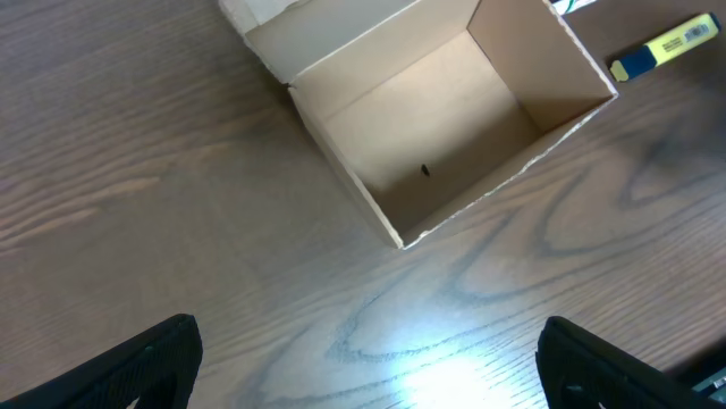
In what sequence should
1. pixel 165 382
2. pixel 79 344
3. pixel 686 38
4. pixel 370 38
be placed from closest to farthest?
pixel 165 382
pixel 370 38
pixel 79 344
pixel 686 38

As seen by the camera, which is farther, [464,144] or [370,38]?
[464,144]

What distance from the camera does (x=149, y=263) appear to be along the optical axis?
13.13 inches

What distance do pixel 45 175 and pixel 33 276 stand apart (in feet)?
0.303

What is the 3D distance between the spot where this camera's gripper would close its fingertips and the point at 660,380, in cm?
6.1

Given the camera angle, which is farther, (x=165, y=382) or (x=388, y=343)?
(x=388, y=343)

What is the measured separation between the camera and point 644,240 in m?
0.351

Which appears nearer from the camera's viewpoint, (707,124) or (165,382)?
(165,382)

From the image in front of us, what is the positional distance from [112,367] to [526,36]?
33.5 centimetres

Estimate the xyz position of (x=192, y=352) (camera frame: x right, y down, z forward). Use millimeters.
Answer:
(-44, 37, 93)

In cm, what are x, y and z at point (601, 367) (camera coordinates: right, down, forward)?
(4.5, 3.1, 7.0)

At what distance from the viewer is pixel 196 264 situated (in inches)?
13.19

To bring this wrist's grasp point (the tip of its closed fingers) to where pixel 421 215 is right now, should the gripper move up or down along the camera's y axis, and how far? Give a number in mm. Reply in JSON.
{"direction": "up", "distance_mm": 25}

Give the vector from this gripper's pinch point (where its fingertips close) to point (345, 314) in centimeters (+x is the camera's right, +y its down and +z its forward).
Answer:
(-1.8, 6.5, 24.0)

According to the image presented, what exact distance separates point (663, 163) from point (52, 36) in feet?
1.986

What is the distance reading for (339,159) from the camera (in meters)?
0.248

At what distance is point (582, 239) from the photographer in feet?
1.144

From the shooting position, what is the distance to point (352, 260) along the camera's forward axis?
340 mm

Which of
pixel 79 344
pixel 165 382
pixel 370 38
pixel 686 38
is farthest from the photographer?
pixel 686 38

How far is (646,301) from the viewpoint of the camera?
34.5 centimetres

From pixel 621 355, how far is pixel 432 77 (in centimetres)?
32.6

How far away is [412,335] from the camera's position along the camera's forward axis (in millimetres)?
335

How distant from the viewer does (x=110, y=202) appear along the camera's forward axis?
338mm

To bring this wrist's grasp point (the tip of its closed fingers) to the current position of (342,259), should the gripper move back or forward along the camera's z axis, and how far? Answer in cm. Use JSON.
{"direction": "forward", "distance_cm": 24.4}

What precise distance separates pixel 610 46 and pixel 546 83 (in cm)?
12.3

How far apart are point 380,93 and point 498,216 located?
0.163m

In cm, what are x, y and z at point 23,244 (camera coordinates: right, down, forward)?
(-31.2, 3.5, 33.1)
